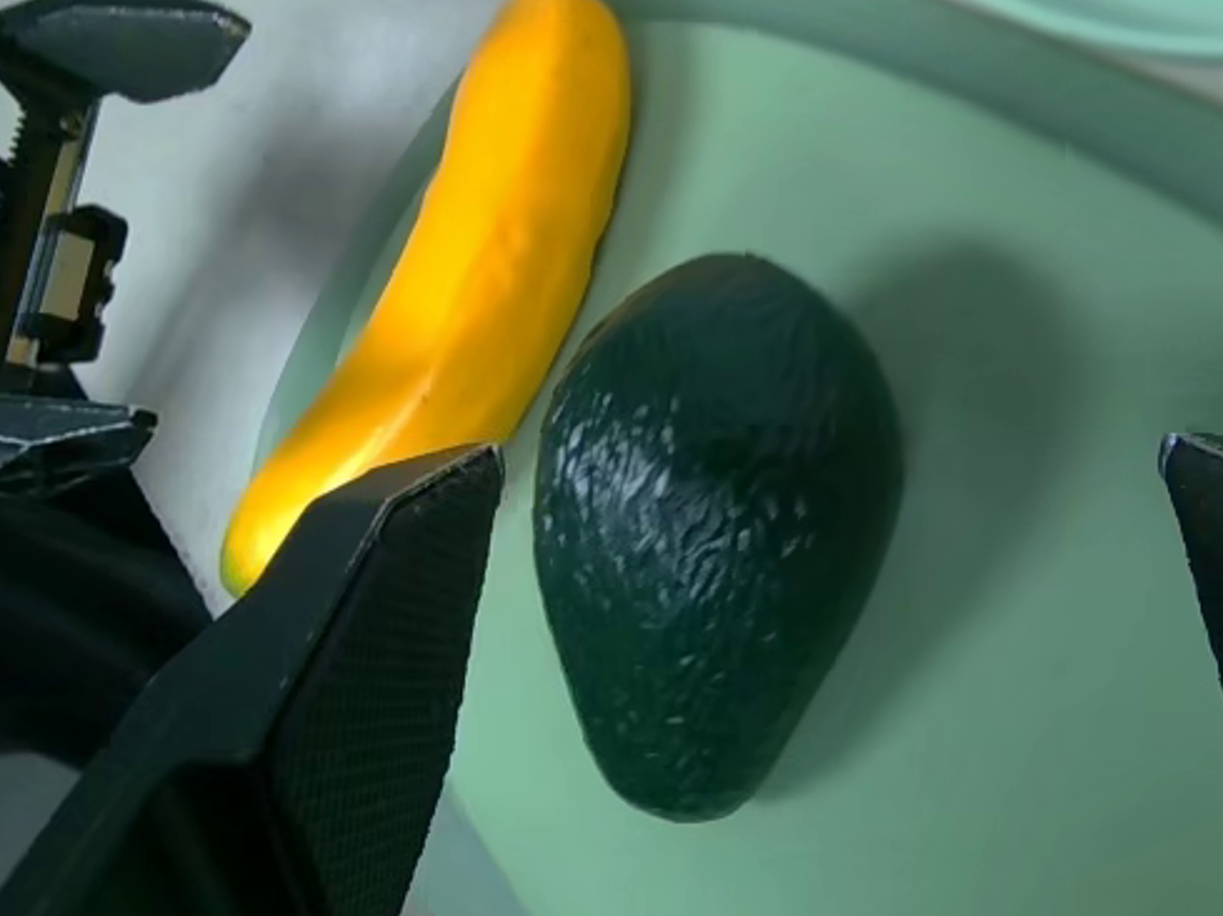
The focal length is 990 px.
Judging by the image, how wide do you think the avocado is? (Unit: cm)
about 5.5 centimetres

Guess how far the avocado is from the lens. (Unit: cm)
about 13.9 centimetres

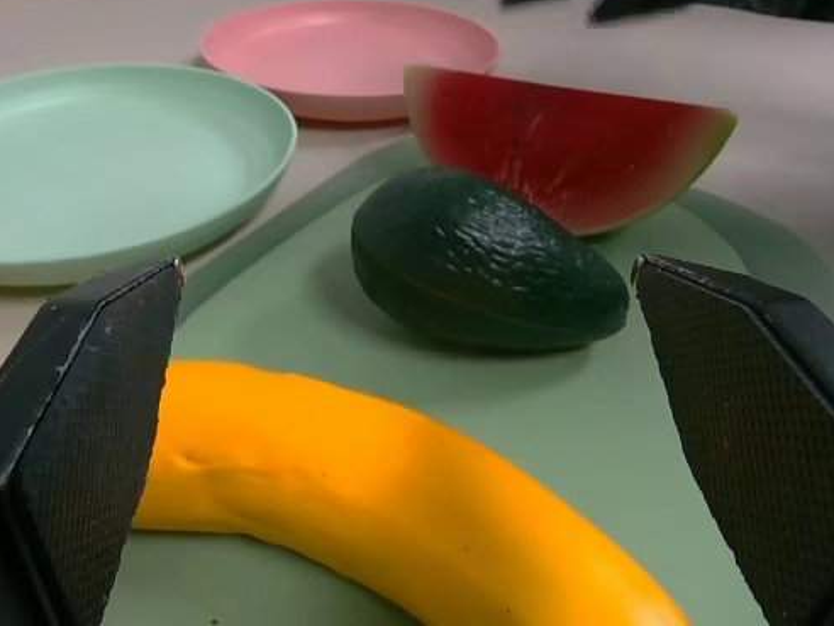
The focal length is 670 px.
Judging by the image, how wide do you think the dark green avocado is? (Unit: cm)
about 5.2 centimetres

Guess how far the watermelon is from the lens. (Unit: cm)
about 27.1 centimetres

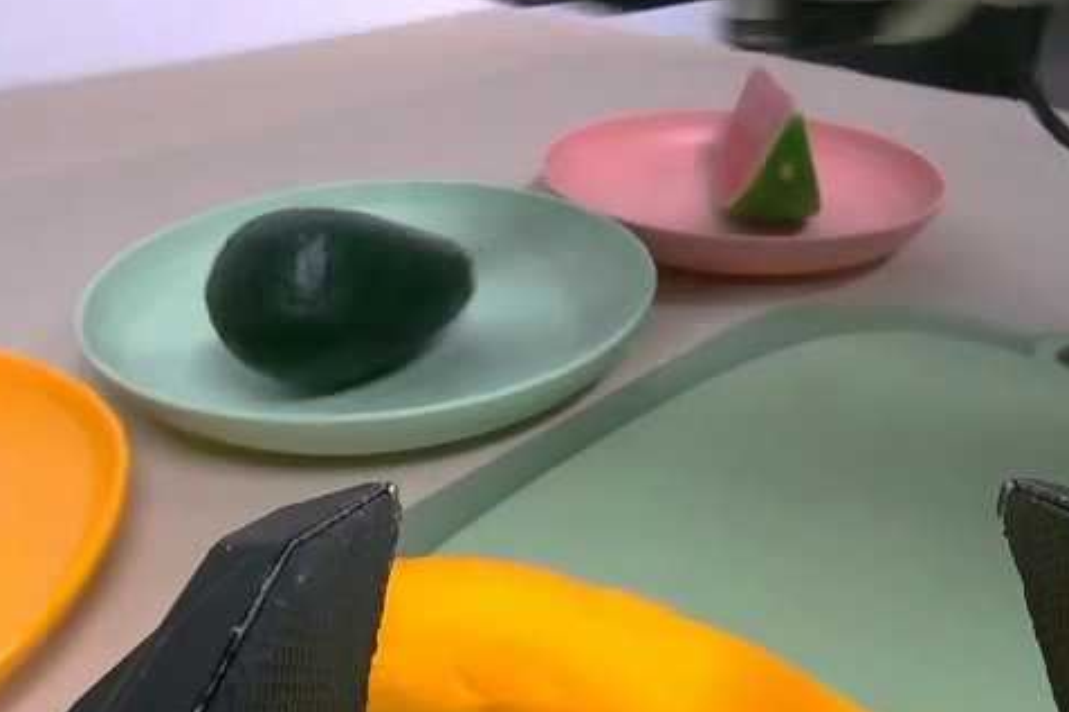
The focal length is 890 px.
Guess how far the curved yellow toy banana is from the lens. (Unit: cm)
about 15.4 centimetres

